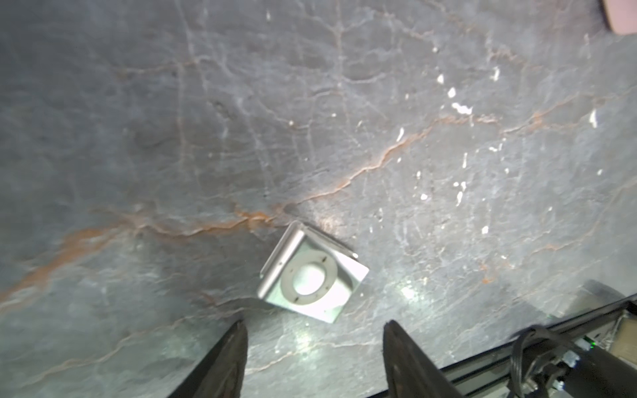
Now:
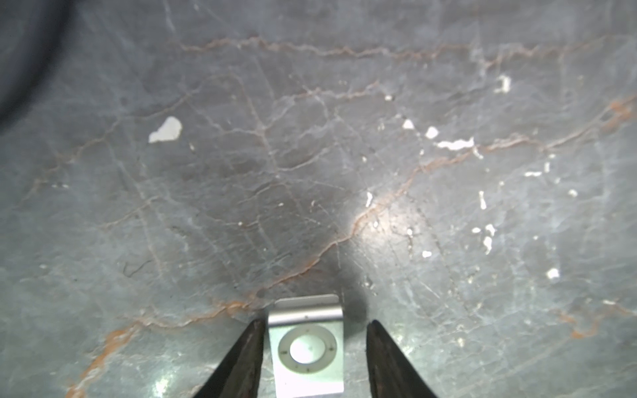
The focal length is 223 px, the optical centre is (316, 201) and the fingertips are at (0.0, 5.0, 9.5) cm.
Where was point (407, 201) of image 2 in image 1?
[424, 145]
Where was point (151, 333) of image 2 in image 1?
[141, 240]
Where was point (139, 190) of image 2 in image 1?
[188, 41]
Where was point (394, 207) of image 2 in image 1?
[414, 148]
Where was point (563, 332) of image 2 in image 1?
[479, 278]
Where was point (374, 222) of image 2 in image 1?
[398, 157]
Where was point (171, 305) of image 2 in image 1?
[182, 204]
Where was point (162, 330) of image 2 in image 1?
[158, 237]
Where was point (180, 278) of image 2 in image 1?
[205, 171]
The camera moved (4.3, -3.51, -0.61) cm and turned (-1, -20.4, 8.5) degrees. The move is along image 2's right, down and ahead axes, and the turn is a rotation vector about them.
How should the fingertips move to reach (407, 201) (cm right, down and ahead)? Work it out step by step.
Match in image 1: (424, 145)
Lens distortion: small
Corrected for the turn = (424, 145) rotated by (1, 20.4, -8.5) degrees = (535, 97)
Parallax in x = 535 - 407 = 128 px
Pixels from centre = 535 - 316 = 219 px
Depth = (focal length * move right - pixels from centre * move ahead) / parallax = (223 * 4.3 - 219 * (-0.61)) / 128 = (958.9 - (-133.59)) / 128 = 1092.49 / 128 = 8.5 cm
Right of the camera = (x - centre x) * depth / focal length = (407 - 316) * 8.5 / 223 = 3.5 cm
Down from the camera = (y - centre y) * depth / focal length = (201 - 201) * 8.5 / 223 = 0.0 cm
From the fingertips = (right, down, depth) - fingertips = (3.5, 0.0, 8.5) - (0.0, 5.0, 9.5) = (3.5, -5.0, -1.0) cm
Would closing now pinch that exact spot? no
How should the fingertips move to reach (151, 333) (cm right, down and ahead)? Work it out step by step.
Match in image 1: (141, 240)
Lens distortion: small
Corrected for the turn = (141, 240) rotated by (1, 20.4, -8.5) degrees = (250, 245)
Parallax in x = 250 - 151 = 99 px
Pixels from centre = 250 - 316 = -66 px
Depth = (focal length * move right - pixels from centre * move ahead) / parallax = (223 * 4.3 - (-66) * (-0.61)) / 99 = (958.9 - 40.26) / 99 = 918.64 / 99 = 9.3 cm
Right of the camera ≈ -6.9 cm
Down from the camera ≈ 5.2 cm
From the fingertips = (right, down, depth) - fingertips = (-6.9, 5.2, 9.3) - (0.0, 5.0, 9.5) = (-6.9, 0.2, -0.2) cm
Would closing now pinch that exact spot? no
